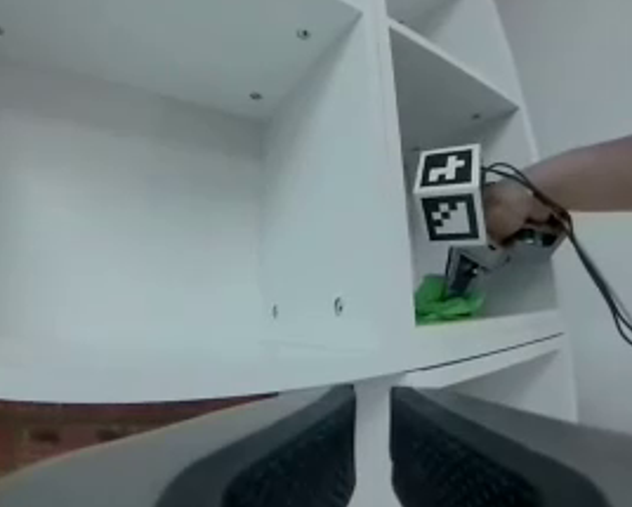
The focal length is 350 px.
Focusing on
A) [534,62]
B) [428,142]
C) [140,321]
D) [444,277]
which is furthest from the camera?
[534,62]

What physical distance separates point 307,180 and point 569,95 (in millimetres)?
756

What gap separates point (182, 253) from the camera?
41.9 cm

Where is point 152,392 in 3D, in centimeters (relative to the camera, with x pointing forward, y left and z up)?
(16.6, 8.0, -6.8)

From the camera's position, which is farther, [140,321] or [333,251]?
[140,321]

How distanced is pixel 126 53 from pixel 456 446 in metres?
0.456

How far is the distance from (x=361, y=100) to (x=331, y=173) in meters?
0.074

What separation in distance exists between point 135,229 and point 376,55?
12.63 inches

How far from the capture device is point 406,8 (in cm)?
59.7

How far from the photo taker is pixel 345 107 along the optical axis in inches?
12.37

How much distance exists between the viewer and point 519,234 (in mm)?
333

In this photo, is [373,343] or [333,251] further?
[333,251]

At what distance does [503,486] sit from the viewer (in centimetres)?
6.2

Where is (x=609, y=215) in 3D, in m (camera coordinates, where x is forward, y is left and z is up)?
(0.602, -0.621, 0.068)

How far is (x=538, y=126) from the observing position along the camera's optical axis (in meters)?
0.747

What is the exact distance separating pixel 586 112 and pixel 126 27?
900 mm

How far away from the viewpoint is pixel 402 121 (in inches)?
19.50

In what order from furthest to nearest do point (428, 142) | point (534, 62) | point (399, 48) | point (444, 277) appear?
point (534, 62) > point (428, 142) > point (444, 277) > point (399, 48)

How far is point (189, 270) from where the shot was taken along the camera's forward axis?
421 millimetres

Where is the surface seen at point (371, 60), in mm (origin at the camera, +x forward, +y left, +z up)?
(290, -47, 175)

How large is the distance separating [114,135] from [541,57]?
97.4 centimetres

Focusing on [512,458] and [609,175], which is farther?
[609,175]

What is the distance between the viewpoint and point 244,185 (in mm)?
470
